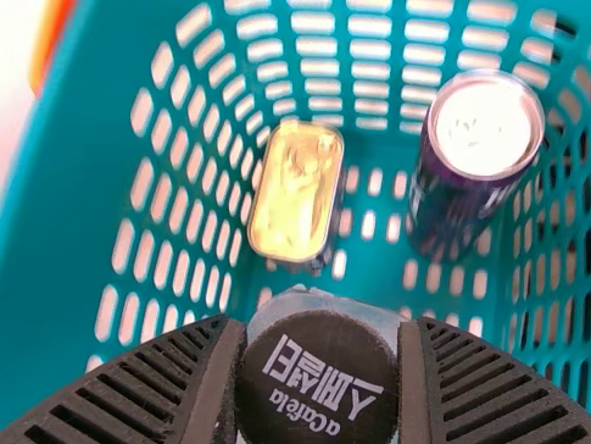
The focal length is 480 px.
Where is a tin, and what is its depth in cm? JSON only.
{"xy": [484, 125], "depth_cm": 23.0}
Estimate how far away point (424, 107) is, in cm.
34.6
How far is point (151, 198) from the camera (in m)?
0.254
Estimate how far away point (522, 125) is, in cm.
22.9
